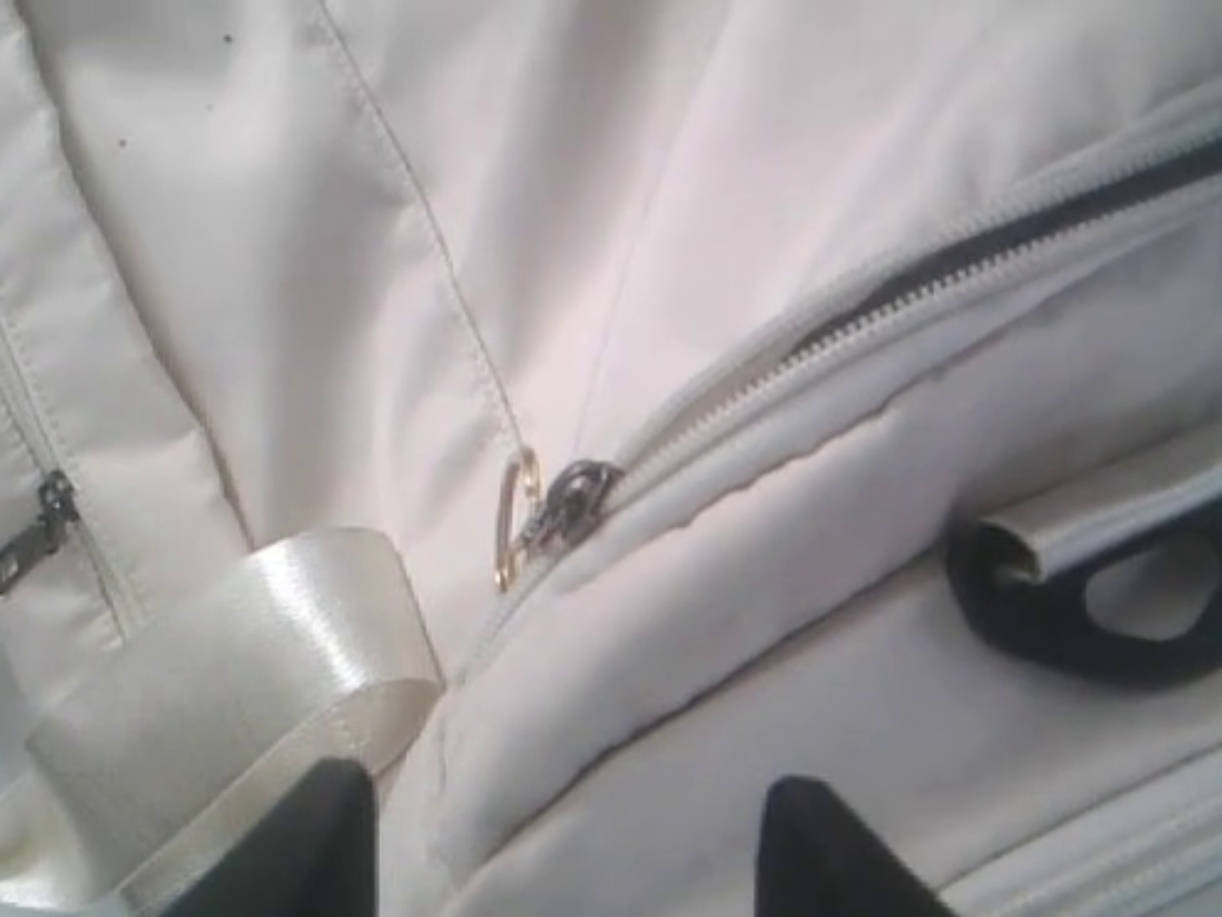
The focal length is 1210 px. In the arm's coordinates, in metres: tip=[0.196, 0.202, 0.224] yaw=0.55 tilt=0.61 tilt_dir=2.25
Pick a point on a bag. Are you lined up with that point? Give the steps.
Bag: pixel (779, 338)
Going straight down, the gripper lands at: (582, 857)
Offset right in the picture ≈ 0.024 m
Offset up in the picture ≈ 0.063 m
Picture right, in the arm's axes = (cos(yaw), sin(yaw)) = (cos(0.55), sin(0.55)) = (0.853, 0.523)
Picture up, in the arm's axes = (-sin(yaw), cos(yaw)) = (-0.523, 0.853)
Move = offset right × picture right + offset up × picture up = 0.024 × (0.853, 0.523) + 0.063 × (-0.523, 0.853) = (-0.012, 0.066) m
New position = tip + move = (0.196, 0.202) + (-0.012, 0.066) = (0.184, 0.268) m
Distance to move = √((-0.012)² + 0.066²) = 0.067 m
Lined up (within 0.02 m)? 0.067 ≥ 0.02, so no
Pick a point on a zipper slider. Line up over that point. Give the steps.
Zipper slider: pixel (40, 541)
Going straight down, the gripper lands at: (582, 857)
Offset right in the picture ≈ -0.131 m
Offset up in the picture ≈ 0.067 m
Picture right, in the arm's axes = (cos(yaw), sin(yaw)) = (cos(0.55), sin(0.55)) = (0.853, 0.523)
Picture up, in the arm's axes = (-sin(yaw), cos(yaw)) = (-0.523, 0.853)
Move = offset right × picture right + offset up × picture up = -0.131 × (0.853, 0.523) + 0.067 × (-0.523, 0.853) = (-0.147, -0.011) m
New position = tip + move = (0.196, 0.202) + (-0.147, -0.011) = (0.049, 0.191) m
Distance to move = √((-0.147)² + (-0.011)²) = 0.147 m
Lined up already (within 0.02 m)? 0.147 ≥ 0.02, so no
